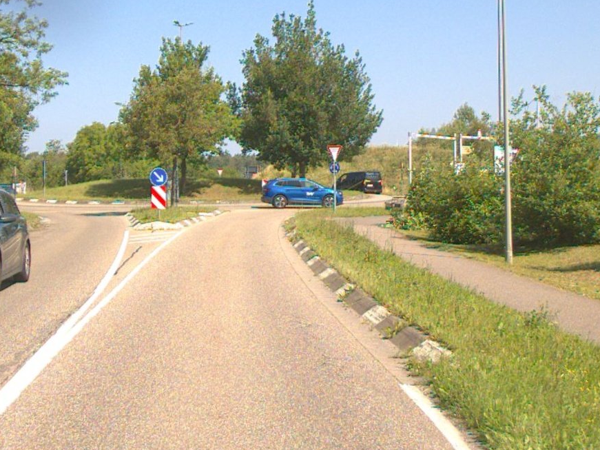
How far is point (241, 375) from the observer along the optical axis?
8.91m

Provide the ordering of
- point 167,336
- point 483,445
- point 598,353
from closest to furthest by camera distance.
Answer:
point 483,445 < point 598,353 < point 167,336

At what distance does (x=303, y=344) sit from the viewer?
10666mm

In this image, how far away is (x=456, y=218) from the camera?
34.8 m

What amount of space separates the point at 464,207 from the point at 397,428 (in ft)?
92.6

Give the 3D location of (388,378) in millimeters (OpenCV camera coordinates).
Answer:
(690, 1157, 8893)

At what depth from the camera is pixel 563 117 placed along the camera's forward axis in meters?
29.4

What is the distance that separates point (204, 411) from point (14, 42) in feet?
128

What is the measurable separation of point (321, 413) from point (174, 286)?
9.46m

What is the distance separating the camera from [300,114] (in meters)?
69.8

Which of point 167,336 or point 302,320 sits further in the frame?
point 302,320

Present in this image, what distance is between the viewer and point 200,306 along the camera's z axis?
548 inches

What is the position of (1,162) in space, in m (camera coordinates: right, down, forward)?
(-12.10, -2.40, 44.52)

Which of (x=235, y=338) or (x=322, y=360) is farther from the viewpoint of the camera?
(x=235, y=338)

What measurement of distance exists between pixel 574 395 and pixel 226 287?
9826 millimetres

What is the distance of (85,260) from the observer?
2187 cm

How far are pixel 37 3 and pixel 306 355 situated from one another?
125 ft

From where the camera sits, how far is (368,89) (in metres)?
71.8

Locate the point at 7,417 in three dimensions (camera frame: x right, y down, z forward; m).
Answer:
(-1.89, 1.19, 7.14)

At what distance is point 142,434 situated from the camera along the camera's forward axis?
6763 mm

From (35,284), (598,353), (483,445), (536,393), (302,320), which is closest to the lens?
(483,445)

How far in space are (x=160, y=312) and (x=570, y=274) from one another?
438 inches

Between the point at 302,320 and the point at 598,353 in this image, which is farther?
the point at 302,320
